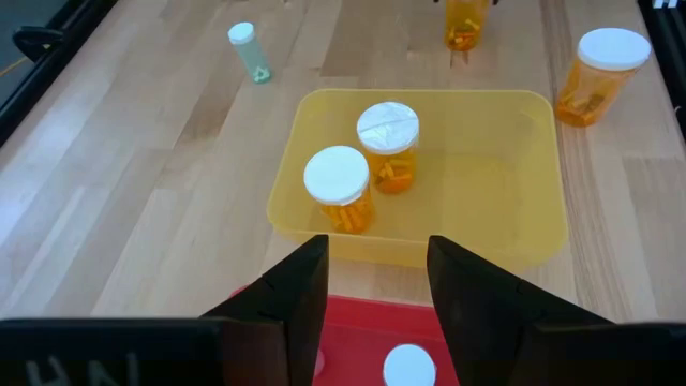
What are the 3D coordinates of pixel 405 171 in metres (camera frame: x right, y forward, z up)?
(0.047, 0.274, 0.021)

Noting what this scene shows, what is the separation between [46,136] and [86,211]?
15.2 centimetres

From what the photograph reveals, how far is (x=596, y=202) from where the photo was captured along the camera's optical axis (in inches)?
10.66

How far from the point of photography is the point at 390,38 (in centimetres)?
40.9

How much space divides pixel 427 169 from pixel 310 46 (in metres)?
0.230

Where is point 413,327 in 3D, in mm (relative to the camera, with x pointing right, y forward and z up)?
(45, 230, -87)

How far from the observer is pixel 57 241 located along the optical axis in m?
0.338

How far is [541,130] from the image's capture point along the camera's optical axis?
0.249m

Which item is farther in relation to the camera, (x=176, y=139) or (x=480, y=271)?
(x=176, y=139)

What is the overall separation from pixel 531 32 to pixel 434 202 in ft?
0.789

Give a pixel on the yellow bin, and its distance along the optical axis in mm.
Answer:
(515, 231), 268 mm

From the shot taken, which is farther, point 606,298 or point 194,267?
point 194,267

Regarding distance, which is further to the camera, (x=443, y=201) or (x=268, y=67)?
(x=268, y=67)

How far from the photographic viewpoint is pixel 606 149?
29.2cm

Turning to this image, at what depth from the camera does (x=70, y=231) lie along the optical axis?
0.342m

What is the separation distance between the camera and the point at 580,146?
0.978ft

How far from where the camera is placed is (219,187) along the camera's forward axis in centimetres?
34.0

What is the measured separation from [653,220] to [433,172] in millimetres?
166
